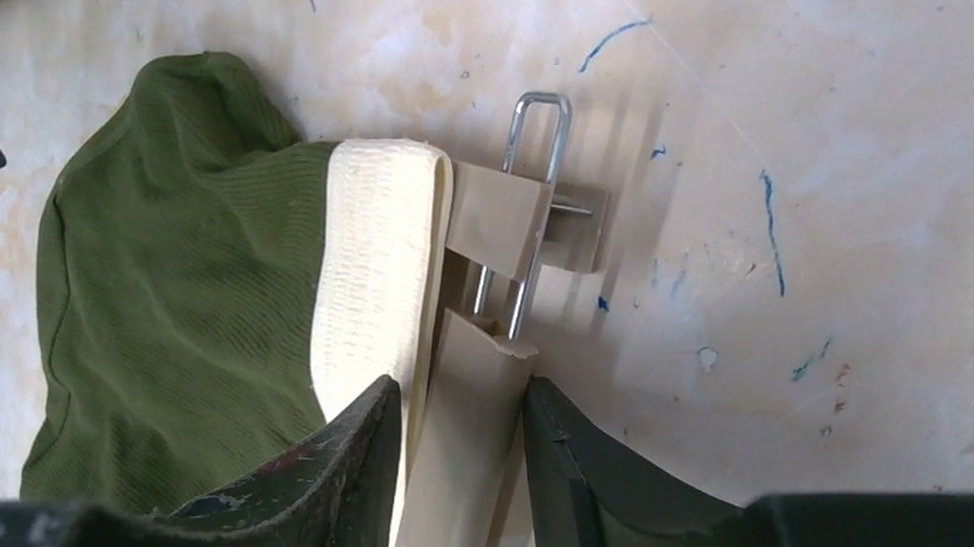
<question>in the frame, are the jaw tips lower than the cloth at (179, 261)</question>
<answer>yes</answer>
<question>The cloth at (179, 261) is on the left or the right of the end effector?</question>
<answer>left</answer>
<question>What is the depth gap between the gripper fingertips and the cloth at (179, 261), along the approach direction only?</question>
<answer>7.9 cm</answer>
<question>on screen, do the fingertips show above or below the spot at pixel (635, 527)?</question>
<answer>above</answer>
